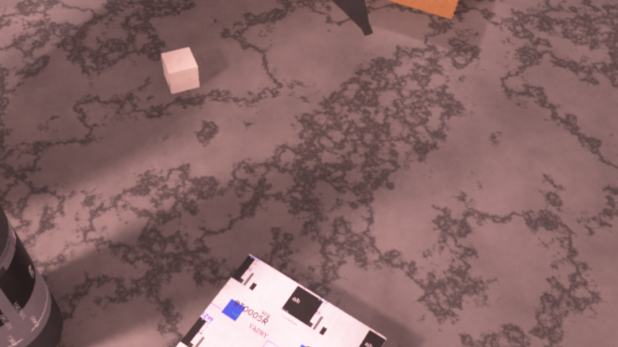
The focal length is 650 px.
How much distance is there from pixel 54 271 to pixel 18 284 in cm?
13.0

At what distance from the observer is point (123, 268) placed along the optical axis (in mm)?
562

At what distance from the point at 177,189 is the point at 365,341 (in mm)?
231

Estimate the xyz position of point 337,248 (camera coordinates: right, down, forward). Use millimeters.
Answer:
(26, 69, 591)

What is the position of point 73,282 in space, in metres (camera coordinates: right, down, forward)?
(-0.205, 0.095, 0.550)

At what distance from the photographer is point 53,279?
55.0 centimetres

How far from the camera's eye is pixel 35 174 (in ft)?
2.006

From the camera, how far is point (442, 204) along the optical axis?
2.062 ft

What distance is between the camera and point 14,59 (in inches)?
27.48

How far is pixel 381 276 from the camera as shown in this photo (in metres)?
0.578

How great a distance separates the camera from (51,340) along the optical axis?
50.4cm

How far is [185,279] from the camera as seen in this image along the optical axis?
0.560 meters

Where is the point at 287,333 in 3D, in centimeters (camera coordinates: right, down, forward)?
(-1.7, 12.7, 50.9)

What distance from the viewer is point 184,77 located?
0.674 m
